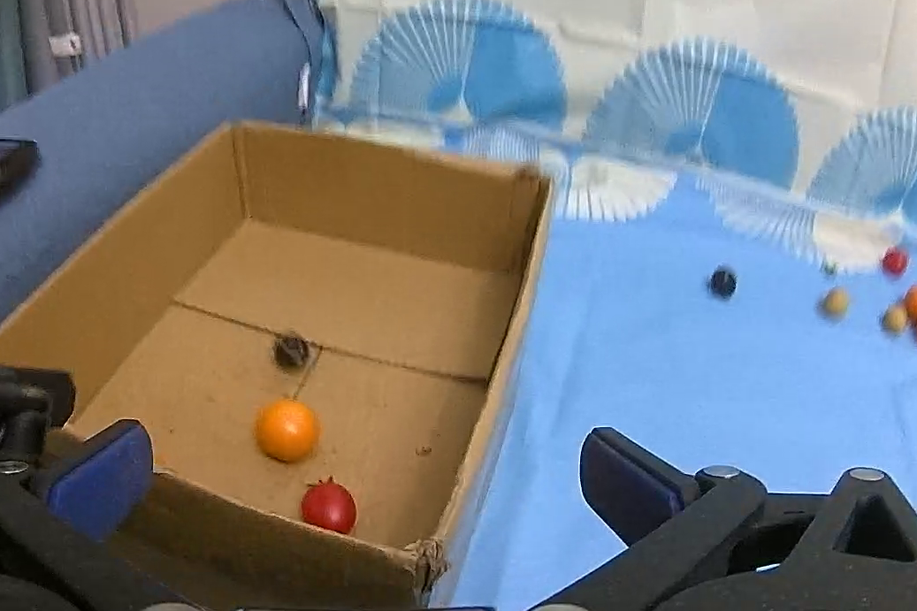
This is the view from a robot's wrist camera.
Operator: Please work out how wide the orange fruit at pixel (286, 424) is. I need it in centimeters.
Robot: I'd put it at 4.0 centimeters.
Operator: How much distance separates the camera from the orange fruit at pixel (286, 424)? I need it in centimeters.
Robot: It's roughly 39.8 centimeters from the lens.
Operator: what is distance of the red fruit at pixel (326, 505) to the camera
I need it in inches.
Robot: Estimated at 13.8 inches.
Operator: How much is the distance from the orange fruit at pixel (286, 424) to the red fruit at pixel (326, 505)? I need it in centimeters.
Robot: 6.5 centimeters or so.
